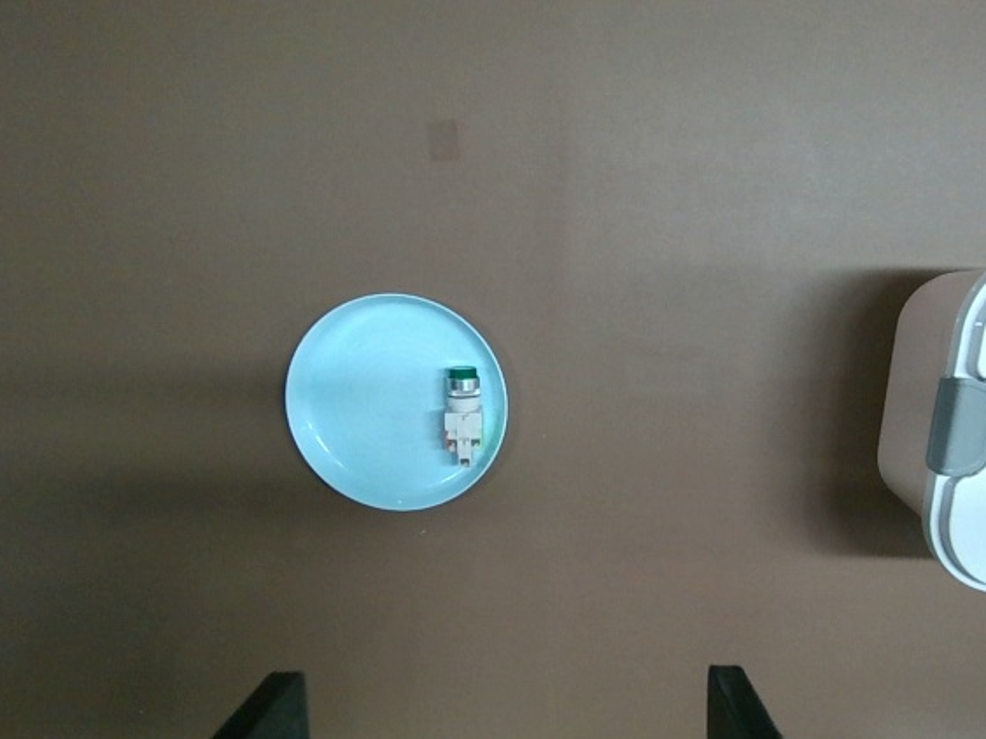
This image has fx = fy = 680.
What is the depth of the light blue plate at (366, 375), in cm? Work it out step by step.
True size ≈ 18.6 cm
Opposite edges: (286, 402), (507, 402)
Size in the image = 507 - 286 = 221 px
Distance = focal length · true size / size in the image = 680 · 18.6 / 221 = 57.2 cm
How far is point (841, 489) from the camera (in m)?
0.605
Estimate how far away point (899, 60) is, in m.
0.523
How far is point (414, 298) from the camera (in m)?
0.549
